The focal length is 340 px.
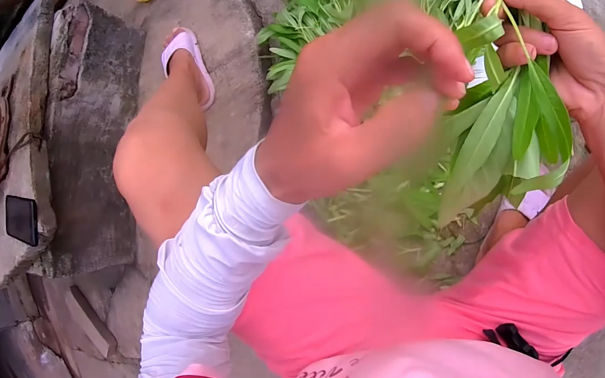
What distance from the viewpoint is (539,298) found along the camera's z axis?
0.278 m

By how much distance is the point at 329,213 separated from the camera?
25.68 inches

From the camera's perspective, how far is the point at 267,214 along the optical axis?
0.644 feet

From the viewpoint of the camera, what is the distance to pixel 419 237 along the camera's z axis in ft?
1.986

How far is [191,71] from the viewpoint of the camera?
616 mm

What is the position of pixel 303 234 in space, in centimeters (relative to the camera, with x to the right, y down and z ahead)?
(0.0, 5.3, 39.0)

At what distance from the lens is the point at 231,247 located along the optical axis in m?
0.203

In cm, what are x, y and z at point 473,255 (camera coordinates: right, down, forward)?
(32.0, 13.0, 57.5)

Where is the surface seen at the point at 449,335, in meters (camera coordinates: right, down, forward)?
(0.158, 0.169, 0.331)

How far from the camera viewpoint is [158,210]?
28.5 cm

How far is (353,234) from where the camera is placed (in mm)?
647

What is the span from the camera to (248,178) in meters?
0.189
